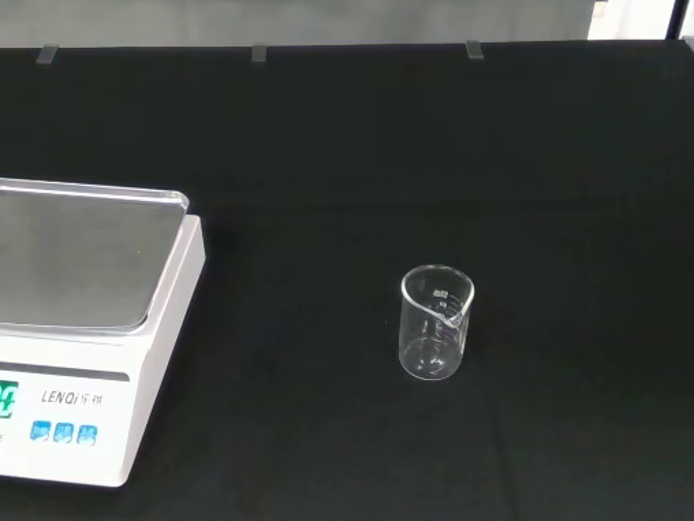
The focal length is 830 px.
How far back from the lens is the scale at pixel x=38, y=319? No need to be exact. About 59cm
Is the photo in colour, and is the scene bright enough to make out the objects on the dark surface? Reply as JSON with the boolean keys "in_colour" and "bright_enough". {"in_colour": true, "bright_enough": true}
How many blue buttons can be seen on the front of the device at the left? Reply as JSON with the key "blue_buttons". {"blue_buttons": 3}
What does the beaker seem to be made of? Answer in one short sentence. It seems to be made of clear glass.
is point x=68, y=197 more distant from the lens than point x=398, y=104 Nope
